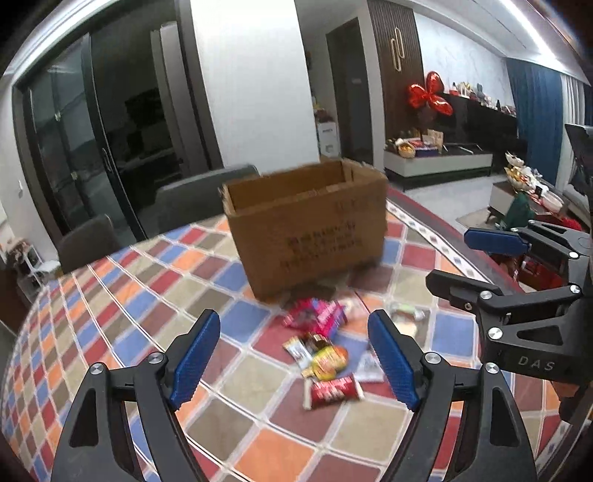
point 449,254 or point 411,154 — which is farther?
point 411,154

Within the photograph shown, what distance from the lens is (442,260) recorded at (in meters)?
0.356

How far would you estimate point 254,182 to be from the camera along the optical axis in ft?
1.274

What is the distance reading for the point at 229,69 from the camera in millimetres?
912

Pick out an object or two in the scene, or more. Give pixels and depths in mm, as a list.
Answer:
- multicoloured diamond-patterned cloth [141,282]: 438 mm
- open-topped brown cardboard box [308,226]: 299 mm
- pink-and-red foil packet [315,315]: 288 mm
- dark red bar wrapper [335,391]: 209 mm
- yellow-orange wrapper [328,362]: 241 mm

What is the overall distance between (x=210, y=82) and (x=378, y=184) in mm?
1192

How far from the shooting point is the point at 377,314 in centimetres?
10.4

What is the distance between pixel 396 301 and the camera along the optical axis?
0.311 metres

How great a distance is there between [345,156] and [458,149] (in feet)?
5.811

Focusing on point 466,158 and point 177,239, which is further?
point 466,158

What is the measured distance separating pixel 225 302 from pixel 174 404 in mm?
317

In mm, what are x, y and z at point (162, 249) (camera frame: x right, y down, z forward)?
(-349, -7, 535)

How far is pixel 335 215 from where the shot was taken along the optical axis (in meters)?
0.302

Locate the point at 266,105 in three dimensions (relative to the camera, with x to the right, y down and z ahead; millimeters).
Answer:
(-154, -835, 1099)

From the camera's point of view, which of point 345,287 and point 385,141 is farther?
point 385,141

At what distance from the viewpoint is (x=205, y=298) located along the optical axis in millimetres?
377

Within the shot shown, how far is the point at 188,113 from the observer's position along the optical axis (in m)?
1.085

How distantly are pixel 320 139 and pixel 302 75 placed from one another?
2.323 metres
